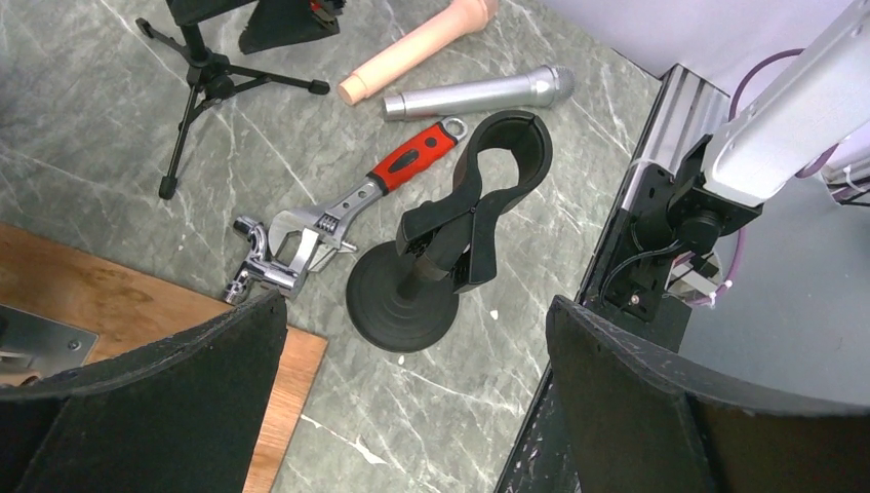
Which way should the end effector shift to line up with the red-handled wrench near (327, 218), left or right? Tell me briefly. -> Should be left.
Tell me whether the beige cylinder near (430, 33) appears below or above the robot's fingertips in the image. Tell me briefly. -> In the image, the beige cylinder near (430, 33) is above the robot's fingertips.
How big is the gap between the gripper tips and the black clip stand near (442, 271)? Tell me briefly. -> Distance is 7cm.
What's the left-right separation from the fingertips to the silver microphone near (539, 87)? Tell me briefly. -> Approximately 12cm to the right.
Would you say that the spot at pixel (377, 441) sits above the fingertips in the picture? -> No.
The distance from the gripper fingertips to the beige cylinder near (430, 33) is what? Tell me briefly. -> I'd put it at 45cm.
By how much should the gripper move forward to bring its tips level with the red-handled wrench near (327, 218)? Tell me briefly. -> About 21cm, forward only.
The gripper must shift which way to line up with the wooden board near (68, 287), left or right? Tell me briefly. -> Hmm, left.
